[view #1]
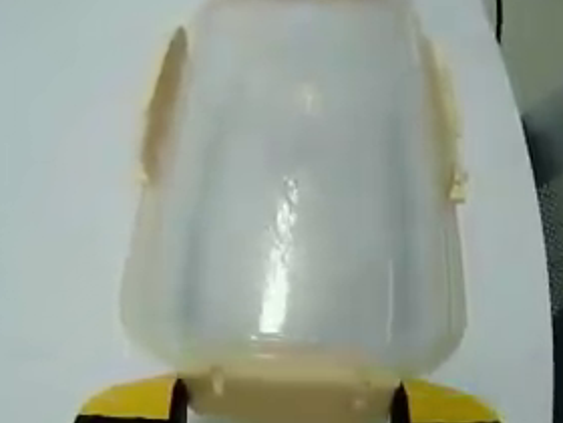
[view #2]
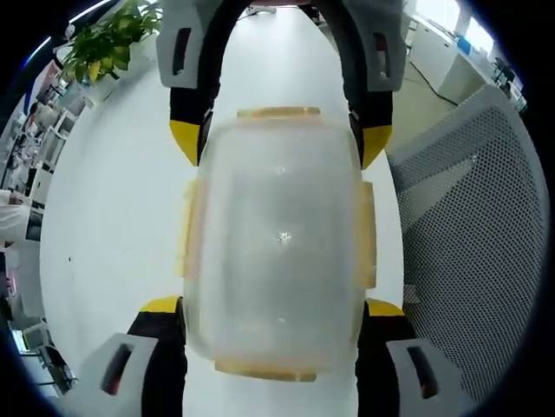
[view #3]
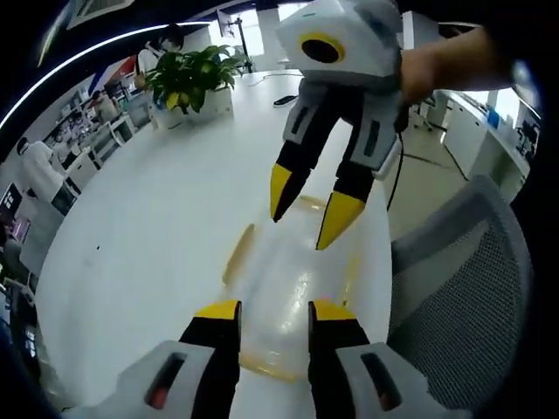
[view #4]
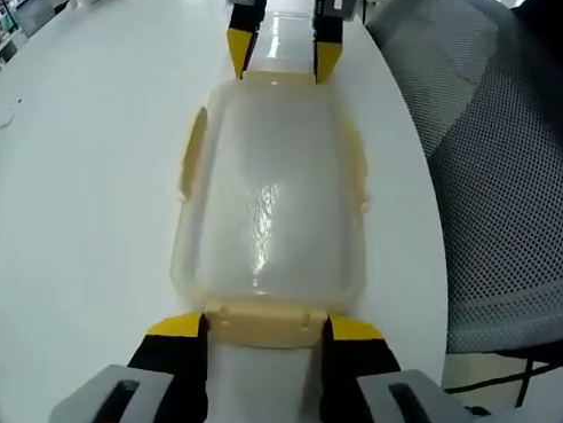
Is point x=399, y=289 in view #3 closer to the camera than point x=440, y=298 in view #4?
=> no
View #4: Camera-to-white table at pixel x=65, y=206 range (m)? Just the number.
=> 0.145
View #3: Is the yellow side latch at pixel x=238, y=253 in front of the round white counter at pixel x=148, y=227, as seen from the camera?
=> yes
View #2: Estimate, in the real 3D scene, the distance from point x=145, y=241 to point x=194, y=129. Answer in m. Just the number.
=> 0.170
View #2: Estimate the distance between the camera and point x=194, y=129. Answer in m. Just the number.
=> 0.091
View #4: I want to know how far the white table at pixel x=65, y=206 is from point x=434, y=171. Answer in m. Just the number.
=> 0.340
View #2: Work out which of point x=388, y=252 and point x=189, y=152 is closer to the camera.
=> point x=189, y=152
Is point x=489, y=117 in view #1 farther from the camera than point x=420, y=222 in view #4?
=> yes
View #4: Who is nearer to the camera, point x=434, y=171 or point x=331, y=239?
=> point x=331, y=239
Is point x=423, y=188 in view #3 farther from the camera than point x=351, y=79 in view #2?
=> yes
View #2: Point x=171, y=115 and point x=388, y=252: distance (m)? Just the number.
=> 0.211
